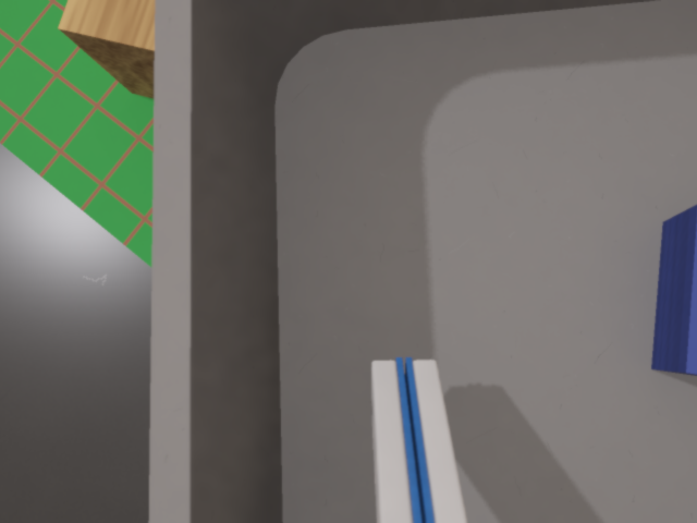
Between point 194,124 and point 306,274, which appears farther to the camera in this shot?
point 306,274

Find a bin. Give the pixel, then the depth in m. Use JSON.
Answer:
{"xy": [464, 251], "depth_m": 0.135}

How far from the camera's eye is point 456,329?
133mm

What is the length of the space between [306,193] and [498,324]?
0.05 meters

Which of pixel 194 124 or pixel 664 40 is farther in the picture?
pixel 664 40

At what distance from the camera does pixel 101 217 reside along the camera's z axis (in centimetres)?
15.0

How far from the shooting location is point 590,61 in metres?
0.14

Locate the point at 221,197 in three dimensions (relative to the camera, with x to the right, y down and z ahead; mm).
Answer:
(-21, -11, 101)

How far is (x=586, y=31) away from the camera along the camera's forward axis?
13.9cm

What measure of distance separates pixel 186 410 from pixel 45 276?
8.9 cm

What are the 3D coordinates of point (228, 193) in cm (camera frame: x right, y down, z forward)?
(-2.1, -1.2, 10.5)

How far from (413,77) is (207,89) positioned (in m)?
0.06

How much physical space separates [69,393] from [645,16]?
0.535ft

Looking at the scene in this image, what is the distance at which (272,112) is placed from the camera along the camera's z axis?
5.63 inches

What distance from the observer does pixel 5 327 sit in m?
0.15

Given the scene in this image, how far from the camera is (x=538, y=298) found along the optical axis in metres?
0.13

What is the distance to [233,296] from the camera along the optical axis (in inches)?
4.14
